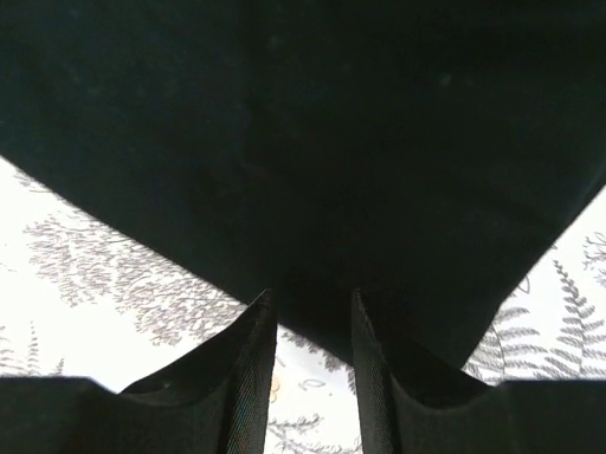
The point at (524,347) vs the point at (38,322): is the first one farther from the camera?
no
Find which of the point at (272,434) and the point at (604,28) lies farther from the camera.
Checking the point at (272,434) against the point at (604,28), the farther from the camera turns out to be the point at (272,434).
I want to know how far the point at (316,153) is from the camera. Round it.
In camera coordinates, the point at (316,153) has a depth of 15 cm.
